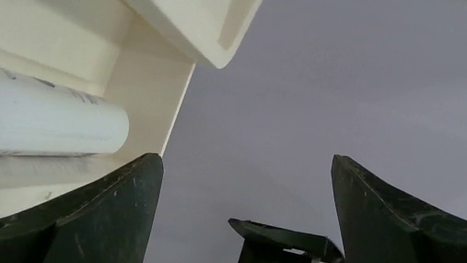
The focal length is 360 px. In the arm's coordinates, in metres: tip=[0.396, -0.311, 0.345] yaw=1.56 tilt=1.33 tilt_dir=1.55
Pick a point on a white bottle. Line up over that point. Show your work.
White bottle: at (22, 114)
Where the gripper would land: (2, 109)
Gap right in the picture ~ 0.005 m
Gap up in the picture ~ -0.011 m
Picture right, in the arm's axes = (cos(yaw), sin(yaw)) = (cos(1.56), sin(1.56)) = (0.011, 1.000)
Picture up, in the arm's axes = (-sin(yaw), cos(yaw)) = (-1.000, 0.011)
Move = gap right * picture right + gap up * picture up = 0.005 * (0.011, 1.000) + (-0.011) * (-1.000, 0.011) = (0.011, 0.005) m
Target = tip + move = (0.396, -0.311) + (0.011, 0.005) = (0.407, -0.306) m
Length of the move = sqrt(0.011**2 + 0.005**2) = 0.012 m
Lined up already (within 0.02 m)? 0.012 < 0.02, so yes
